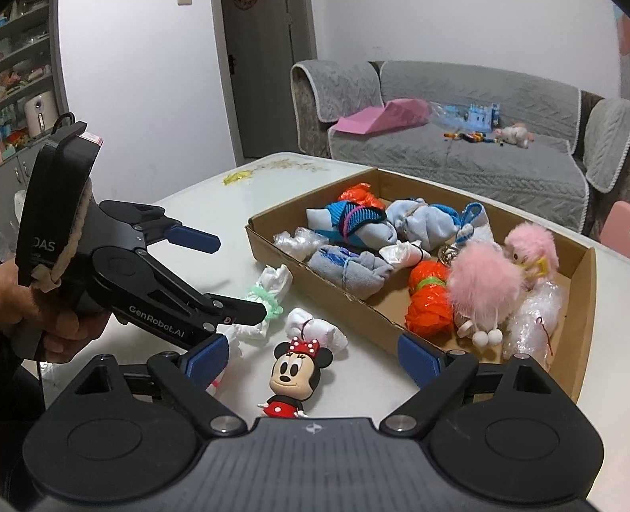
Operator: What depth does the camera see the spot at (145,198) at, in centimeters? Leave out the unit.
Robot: 133.1
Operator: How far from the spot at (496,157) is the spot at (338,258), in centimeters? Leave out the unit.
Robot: 99.1
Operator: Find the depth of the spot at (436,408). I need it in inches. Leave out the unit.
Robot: 2.4
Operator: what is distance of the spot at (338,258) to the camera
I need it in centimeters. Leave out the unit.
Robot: 25.5
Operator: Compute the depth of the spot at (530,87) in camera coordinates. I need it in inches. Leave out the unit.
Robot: 38.5
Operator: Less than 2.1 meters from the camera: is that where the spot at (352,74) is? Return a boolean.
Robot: true
